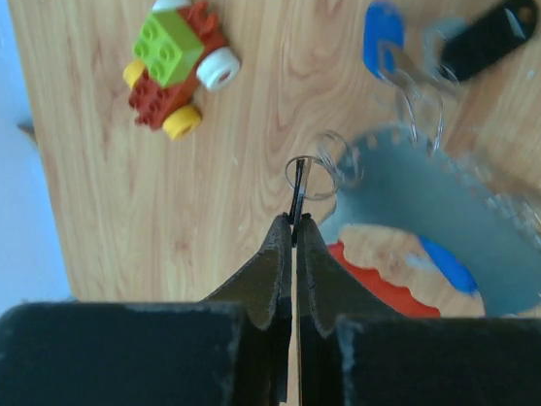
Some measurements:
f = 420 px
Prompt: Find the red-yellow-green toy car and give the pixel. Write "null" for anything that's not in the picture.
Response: <172, 61>

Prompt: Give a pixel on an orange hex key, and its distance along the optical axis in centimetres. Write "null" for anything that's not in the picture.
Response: null

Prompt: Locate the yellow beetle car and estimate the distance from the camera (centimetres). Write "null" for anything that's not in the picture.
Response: null

